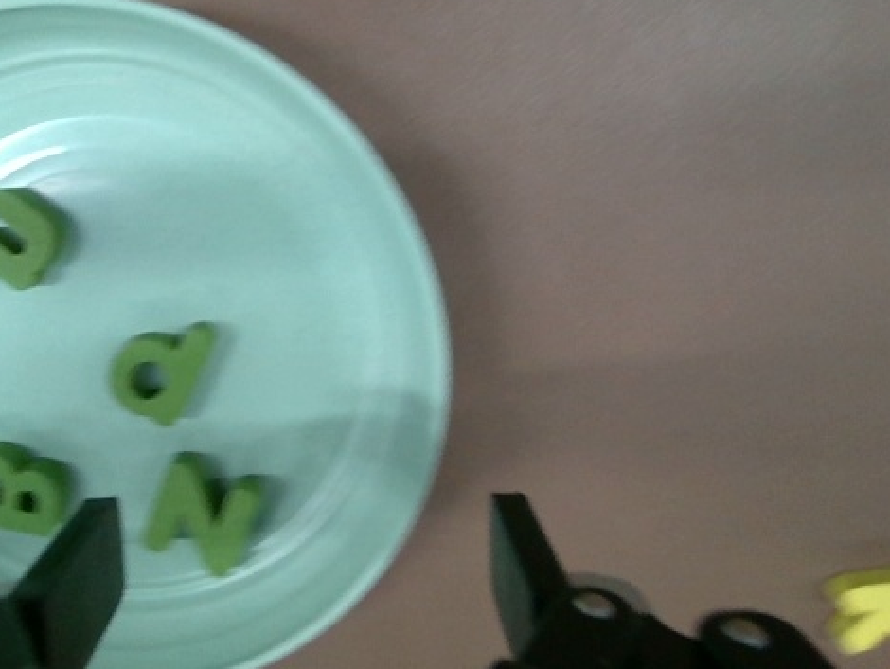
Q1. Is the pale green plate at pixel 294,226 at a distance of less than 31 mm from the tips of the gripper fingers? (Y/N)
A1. N

